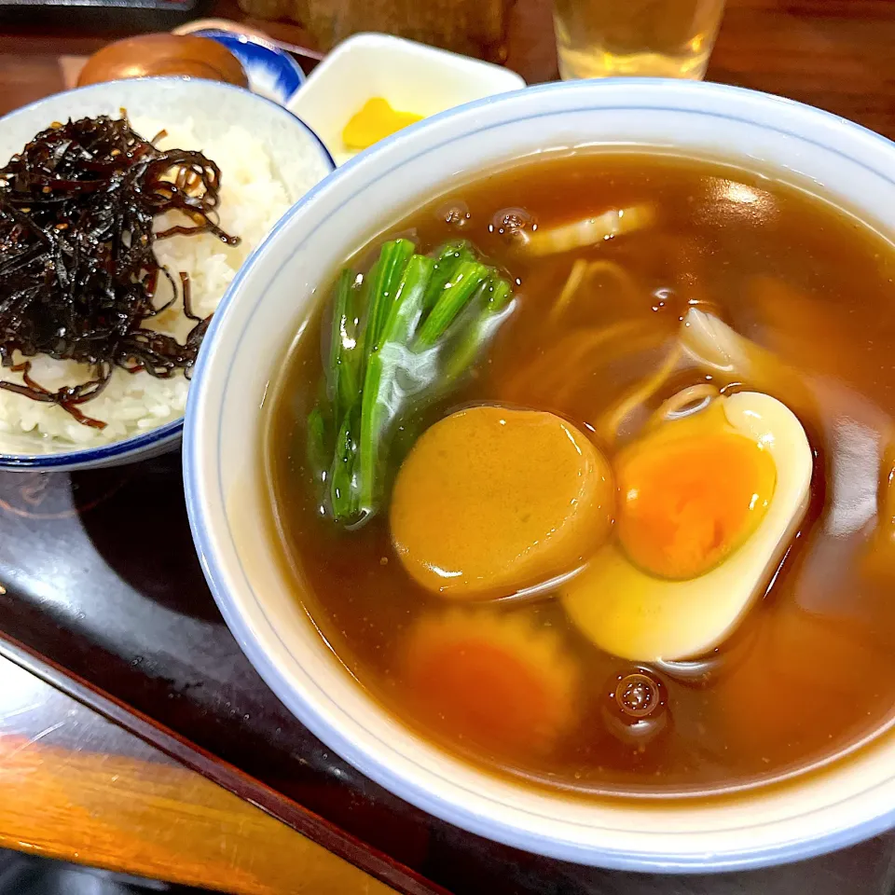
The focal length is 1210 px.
**Question:** How far is the small white dish at (391,82) from the soft-boiled egg half at (695,530)?
**Answer:** Just about 0.197 m.

**Question:** How far is the egg white at (721,589) from the green leafy vegetable at (394,360)?
**Answer:** Just about 0.082 m.

**Question:** How far is the spot at (676,615) from the round fish cake slice at (499,502)?
**Answer:** Just about 0.040 m.

**Question:** How far is the spot at (103,231) from the spot at (680,722)?
**Answer:** Just about 0.177 m.

**Question:** At what distance from the camera does the small white dish at (391,82) appear?
**Answer:** 0.367 m from the camera.

**Question:** Is distance camera to the green leafy vegetable smaller than 0.2 m? (yes/no)
**Answer:** no

**Question:** What's the distance to the spot at (673,253) from the camera position?
**Answer:** The depth is 0.264 m.

